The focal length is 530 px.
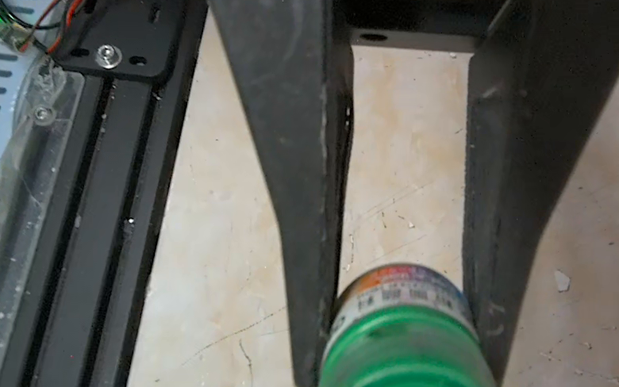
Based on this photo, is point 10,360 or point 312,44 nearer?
point 312,44

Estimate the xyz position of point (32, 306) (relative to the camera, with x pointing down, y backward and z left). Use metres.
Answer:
(0.057, -0.341, 0.151)

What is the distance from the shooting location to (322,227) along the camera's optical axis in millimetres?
100

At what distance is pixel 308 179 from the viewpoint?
0.097 meters

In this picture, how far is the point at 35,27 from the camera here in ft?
1.165

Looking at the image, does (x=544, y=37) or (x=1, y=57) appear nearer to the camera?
(x=544, y=37)

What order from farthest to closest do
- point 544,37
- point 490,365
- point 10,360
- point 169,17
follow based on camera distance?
point 169,17
point 10,360
point 490,365
point 544,37

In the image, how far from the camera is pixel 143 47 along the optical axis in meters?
0.379

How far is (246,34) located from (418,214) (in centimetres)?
28.1

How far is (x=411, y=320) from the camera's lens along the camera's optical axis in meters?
0.096

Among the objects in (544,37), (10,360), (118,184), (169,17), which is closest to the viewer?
(544,37)

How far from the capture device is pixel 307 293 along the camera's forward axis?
0.105m

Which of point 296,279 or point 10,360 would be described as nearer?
point 296,279

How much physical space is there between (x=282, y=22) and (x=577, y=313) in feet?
1.062

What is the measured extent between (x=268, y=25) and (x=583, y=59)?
0.177 feet

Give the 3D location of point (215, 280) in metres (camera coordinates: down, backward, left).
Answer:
(0.047, -0.344, 0.053)

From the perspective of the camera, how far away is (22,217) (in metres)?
0.351

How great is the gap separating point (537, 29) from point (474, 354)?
0.054 metres

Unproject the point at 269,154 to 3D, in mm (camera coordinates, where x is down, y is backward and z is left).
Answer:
(-7, -96, 6)

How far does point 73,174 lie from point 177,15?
0.390ft

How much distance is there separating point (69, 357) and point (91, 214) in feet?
0.249

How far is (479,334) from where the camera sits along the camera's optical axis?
0.338ft

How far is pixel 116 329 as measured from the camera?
337 mm
